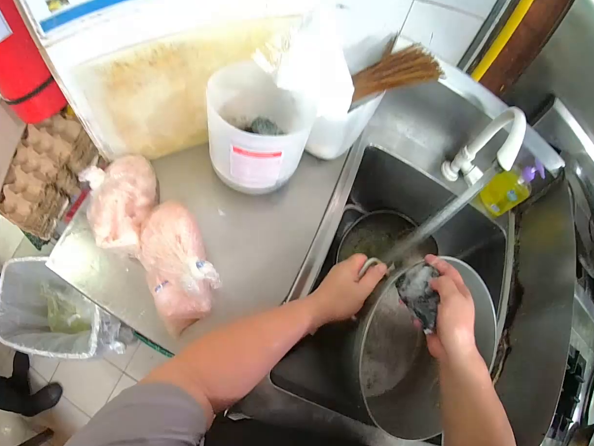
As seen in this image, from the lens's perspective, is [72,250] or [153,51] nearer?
[153,51]

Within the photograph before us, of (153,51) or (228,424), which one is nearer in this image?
(153,51)

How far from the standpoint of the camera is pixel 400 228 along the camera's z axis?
799 millimetres

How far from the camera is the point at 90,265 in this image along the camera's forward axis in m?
0.400

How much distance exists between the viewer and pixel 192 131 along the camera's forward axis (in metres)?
0.481

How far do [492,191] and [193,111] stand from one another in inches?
27.17

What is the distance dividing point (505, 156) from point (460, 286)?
19.6 cm

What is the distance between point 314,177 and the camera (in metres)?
0.559

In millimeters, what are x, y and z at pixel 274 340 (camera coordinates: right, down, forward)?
(-25, 149, 360)

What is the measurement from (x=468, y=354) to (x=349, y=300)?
184mm

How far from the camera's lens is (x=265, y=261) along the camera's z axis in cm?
47.7

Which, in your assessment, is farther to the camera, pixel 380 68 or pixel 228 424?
pixel 380 68

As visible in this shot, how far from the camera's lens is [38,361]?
2.782 feet

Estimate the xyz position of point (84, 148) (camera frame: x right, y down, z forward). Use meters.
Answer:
(-0.447, -0.172, 0.511)

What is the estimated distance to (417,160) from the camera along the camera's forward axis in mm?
694

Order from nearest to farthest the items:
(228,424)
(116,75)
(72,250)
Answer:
(116,75)
(228,424)
(72,250)

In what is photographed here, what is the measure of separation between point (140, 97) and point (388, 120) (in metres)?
0.521

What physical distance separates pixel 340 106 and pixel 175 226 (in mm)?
315

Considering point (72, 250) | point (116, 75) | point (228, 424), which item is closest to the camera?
point (116, 75)

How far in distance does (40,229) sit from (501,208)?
106.2cm

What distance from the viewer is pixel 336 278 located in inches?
16.82

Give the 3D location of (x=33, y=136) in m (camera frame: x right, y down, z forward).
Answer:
(-0.537, -0.200, 0.426)

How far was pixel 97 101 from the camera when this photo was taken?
325 millimetres
